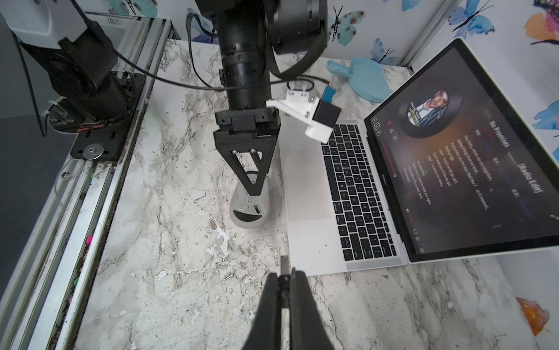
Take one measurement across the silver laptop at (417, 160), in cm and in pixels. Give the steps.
Real size ≈ 30.7 cm
Edge pixels: (408, 80), (430, 260)
Apparent size = √((430 − 408)² + (260 − 80)²) = 181 px
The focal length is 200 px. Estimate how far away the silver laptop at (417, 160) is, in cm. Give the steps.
Distance = focal length × real size / apparent size = 200 × 30.7 / 181 = 33.9 cm
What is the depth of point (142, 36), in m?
0.49
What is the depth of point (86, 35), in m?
0.27
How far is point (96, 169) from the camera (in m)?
0.34
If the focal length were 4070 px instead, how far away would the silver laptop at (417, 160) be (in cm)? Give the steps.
Distance = focal length × real size / apparent size = 4070 × 30.7 / 181 = 690.3 cm
